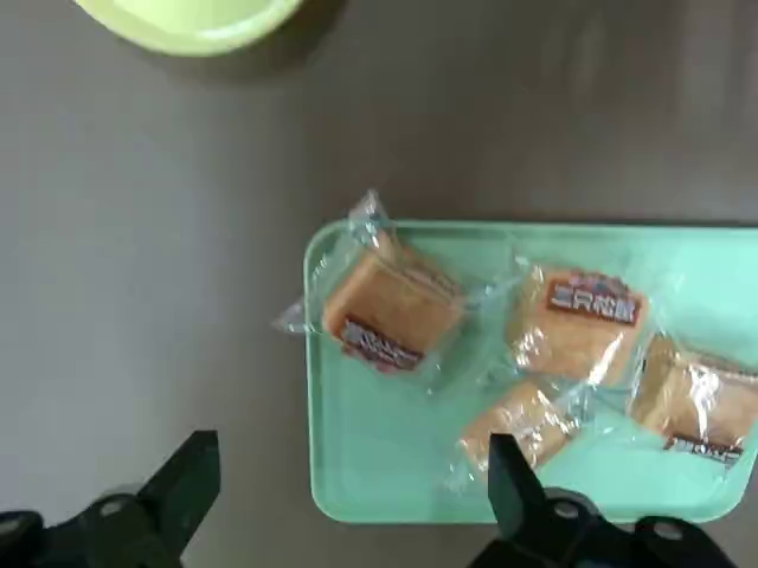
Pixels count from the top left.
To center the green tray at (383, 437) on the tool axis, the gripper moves 0.3 inches to the right and 3.9 inches down.
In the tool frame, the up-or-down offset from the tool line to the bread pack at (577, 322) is 0.3 inches up.
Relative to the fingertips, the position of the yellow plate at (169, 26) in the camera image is higher.
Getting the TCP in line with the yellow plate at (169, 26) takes 5.0 inches to the left and 7.8 inches up.
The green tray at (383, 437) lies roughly 9.2 inches from the fingertips.
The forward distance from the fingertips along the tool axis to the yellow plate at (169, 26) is 6.0 inches.
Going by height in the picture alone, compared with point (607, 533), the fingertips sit higher.
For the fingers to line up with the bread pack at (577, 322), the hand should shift 5.5 inches to the right.
